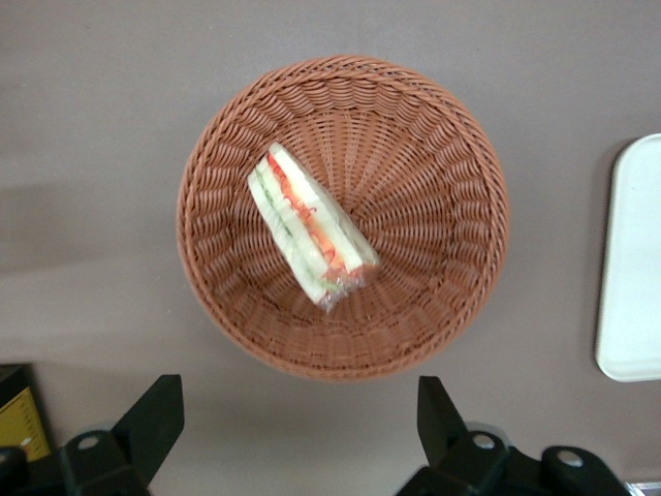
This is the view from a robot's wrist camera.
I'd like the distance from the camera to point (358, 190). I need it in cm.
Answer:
37.8cm
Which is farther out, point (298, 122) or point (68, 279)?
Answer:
Point (68, 279)
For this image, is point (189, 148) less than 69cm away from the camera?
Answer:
Yes
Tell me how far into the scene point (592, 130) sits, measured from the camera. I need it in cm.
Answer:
38.0cm
